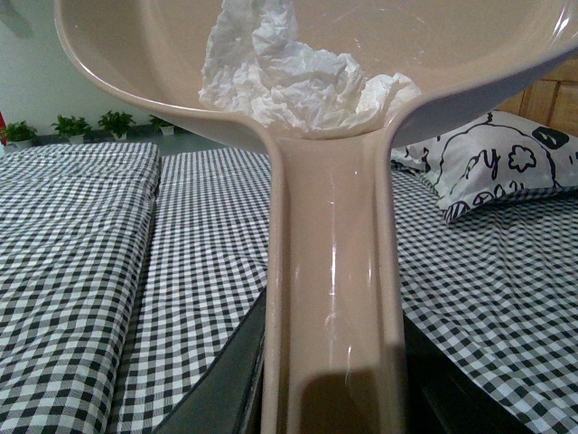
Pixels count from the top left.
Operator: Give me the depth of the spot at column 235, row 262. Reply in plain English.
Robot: 70.4 cm, roughly.
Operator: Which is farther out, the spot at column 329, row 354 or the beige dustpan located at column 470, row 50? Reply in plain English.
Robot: Looks like the beige dustpan located at column 470, row 50.
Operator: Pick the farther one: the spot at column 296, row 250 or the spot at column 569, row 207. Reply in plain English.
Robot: Farther: the spot at column 569, row 207
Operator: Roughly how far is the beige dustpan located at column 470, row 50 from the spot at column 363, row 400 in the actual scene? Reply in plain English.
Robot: Just about 15.6 cm.
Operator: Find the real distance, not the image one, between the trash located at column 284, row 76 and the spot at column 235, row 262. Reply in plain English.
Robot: Around 59.3 cm, point to point.
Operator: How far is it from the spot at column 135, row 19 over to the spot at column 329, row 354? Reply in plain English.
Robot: My estimate is 18.3 cm.
